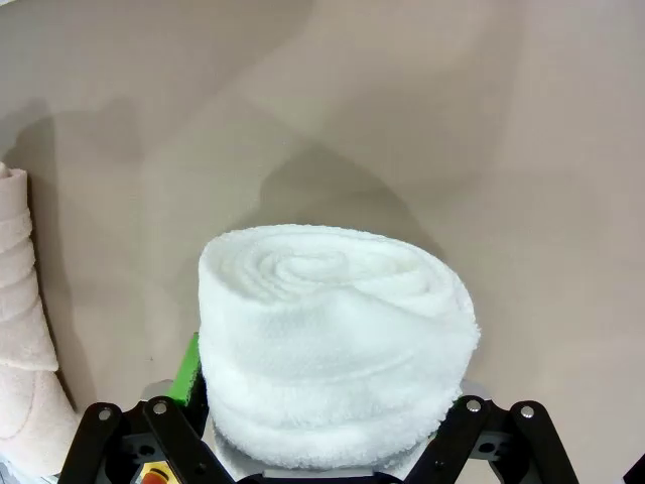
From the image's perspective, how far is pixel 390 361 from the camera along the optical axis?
87 millimetres

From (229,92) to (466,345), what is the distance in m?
0.114

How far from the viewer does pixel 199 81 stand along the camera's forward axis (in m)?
0.119

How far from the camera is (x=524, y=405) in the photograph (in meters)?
0.091

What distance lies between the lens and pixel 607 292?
5.33 inches

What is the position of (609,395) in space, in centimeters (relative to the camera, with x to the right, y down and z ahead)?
(17.6, 9.0, 16.2)

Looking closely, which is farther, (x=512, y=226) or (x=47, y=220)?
(x=47, y=220)

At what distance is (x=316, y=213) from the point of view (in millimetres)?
136

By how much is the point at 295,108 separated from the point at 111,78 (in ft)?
0.263

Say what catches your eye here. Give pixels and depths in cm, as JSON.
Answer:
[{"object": "white towel", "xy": [332, 343], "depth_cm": 8.5}]

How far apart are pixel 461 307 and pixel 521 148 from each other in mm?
64

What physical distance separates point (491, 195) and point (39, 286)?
0.241 m

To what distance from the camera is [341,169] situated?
0.128 meters

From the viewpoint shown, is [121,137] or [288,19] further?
[121,137]

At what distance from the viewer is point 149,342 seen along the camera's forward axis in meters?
0.175

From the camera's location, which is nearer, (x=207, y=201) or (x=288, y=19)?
(x=288, y=19)

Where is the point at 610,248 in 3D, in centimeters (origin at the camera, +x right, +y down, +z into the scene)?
(12.7, 0.0, 12.7)

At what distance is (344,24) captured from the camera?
107 millimetres
